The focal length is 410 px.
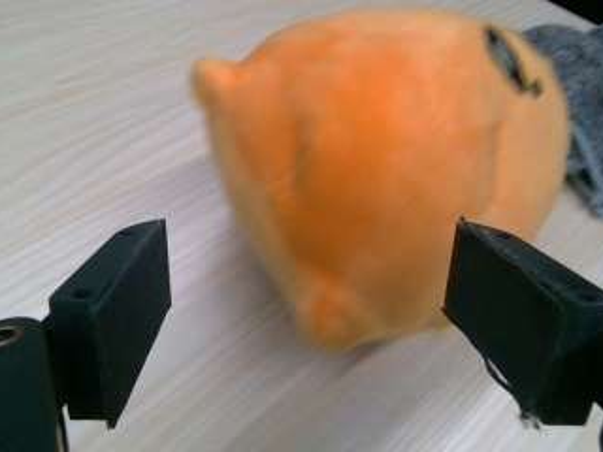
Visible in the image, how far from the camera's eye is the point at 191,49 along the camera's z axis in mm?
291

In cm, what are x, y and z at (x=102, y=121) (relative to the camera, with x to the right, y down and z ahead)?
(-12.1, -6.4, 24.0)

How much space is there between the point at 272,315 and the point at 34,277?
111mm

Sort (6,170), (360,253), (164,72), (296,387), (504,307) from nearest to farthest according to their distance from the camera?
(504,307)
(360,253)
(296,387)
(6,170)
(164,72)

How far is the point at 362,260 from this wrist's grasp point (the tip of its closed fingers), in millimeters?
20

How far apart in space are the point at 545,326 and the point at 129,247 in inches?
3.12

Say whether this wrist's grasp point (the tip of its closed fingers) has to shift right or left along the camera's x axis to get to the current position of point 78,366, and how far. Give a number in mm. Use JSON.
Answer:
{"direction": "left", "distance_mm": 38}

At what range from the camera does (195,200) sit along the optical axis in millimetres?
216

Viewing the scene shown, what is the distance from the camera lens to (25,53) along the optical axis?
268 millimetres

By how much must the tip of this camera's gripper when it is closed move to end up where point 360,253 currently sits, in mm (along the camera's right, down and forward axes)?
(16, 1, 9)

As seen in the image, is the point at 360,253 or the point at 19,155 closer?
the point at 360,253

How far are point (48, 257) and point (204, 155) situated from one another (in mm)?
98

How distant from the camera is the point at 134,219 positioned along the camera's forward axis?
20.4 centimetres

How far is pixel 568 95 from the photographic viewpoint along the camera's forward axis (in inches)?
10.30

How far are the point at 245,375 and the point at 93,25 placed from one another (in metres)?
0.281

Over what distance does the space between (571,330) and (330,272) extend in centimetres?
6.6

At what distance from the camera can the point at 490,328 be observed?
87 mm

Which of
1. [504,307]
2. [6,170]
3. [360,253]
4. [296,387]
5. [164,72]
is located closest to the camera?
[504,307]

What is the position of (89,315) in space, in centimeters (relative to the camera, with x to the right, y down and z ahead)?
(-3.4, 1.4, 6.3)

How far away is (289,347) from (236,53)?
0.217m

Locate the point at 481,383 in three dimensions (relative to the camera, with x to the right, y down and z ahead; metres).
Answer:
(0.077, 0.068, 0.181)

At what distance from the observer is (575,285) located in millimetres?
74

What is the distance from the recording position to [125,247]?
83mm

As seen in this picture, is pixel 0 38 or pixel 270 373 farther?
pixel 0 38

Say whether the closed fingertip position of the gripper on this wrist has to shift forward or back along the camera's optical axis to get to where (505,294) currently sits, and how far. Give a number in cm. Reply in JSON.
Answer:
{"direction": "back", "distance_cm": 3.2}

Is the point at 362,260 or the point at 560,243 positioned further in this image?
the point at 560,243

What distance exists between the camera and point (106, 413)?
0.066m
